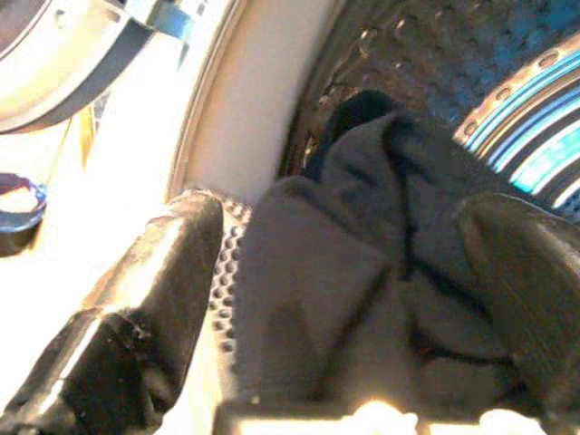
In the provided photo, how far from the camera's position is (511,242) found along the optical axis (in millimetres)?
79

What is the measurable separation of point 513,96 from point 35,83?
1.853 feet

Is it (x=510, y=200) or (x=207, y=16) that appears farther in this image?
(x=207, y=16)

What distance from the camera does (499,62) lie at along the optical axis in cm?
46.4

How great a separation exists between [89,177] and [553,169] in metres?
0.638

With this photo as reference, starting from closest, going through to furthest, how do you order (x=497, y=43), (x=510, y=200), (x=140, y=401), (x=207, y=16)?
(x=140, y=401), (x=510, y=200), (x=207, y=16), (x=497, y=43)

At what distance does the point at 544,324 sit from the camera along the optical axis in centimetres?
6.9

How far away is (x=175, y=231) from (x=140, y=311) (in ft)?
0.058

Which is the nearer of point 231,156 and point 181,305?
point 181,305

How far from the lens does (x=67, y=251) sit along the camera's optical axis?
231mm

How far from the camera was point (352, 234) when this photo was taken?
0.167 metres

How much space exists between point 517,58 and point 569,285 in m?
0.522

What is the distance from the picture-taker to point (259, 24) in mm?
216

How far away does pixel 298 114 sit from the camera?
276 millimetres

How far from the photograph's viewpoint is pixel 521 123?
1.760ft

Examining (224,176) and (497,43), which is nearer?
(224,176)

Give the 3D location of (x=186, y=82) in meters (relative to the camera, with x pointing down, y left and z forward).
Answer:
(-0.073, 0.058, 0.205)

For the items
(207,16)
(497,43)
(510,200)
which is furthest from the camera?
(497,43)

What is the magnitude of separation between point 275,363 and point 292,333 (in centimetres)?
1.2

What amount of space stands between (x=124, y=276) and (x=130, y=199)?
0.174m

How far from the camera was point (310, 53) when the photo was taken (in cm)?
25.7

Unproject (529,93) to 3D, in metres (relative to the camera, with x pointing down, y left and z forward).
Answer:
(-0.166, -0.340, 0.514)

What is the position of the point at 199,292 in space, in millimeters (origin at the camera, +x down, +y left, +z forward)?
(17, 19, 77)
